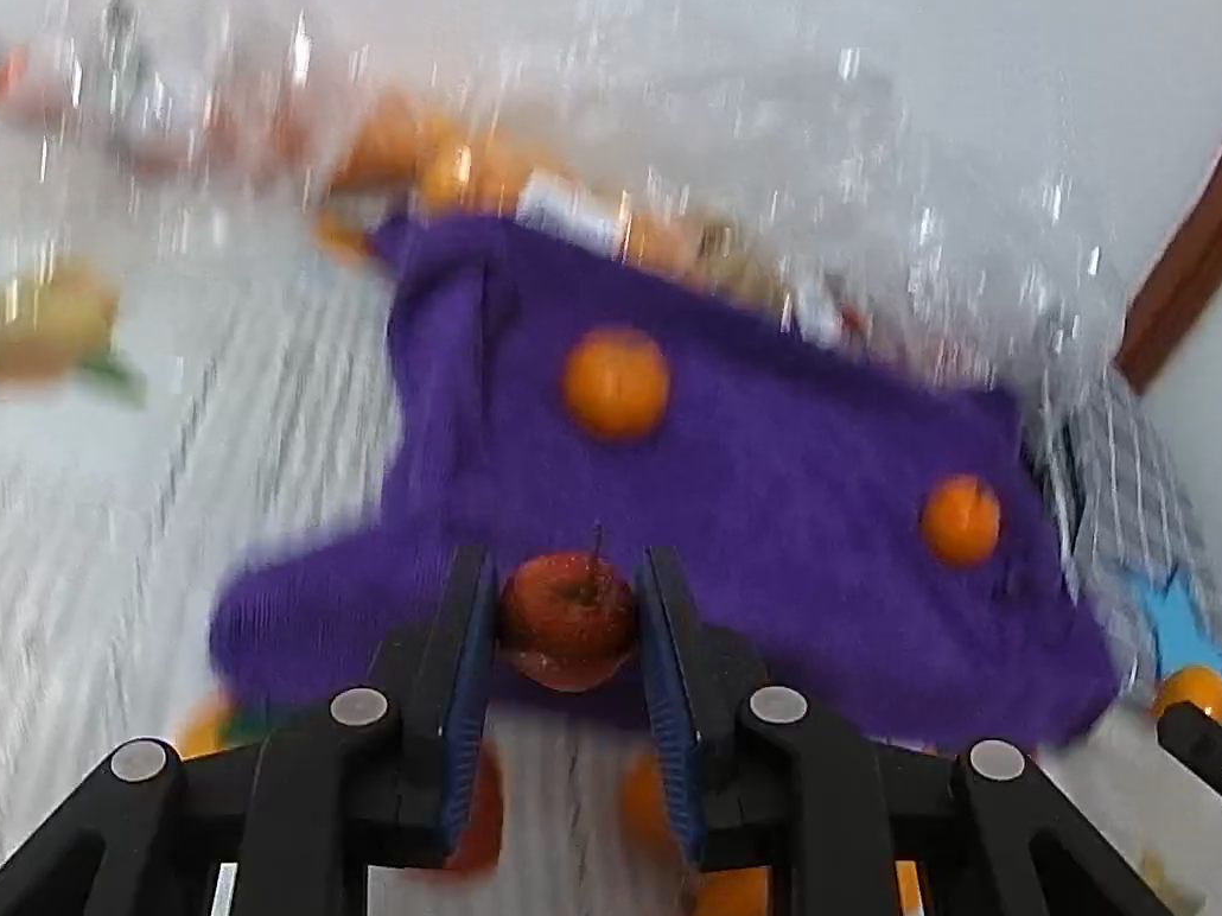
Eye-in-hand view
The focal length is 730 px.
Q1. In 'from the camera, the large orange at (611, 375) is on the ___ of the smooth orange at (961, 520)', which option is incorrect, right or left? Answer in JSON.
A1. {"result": "right"}

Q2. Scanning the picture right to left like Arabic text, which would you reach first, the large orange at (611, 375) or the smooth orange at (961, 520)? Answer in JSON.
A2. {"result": "the smooth orange"}

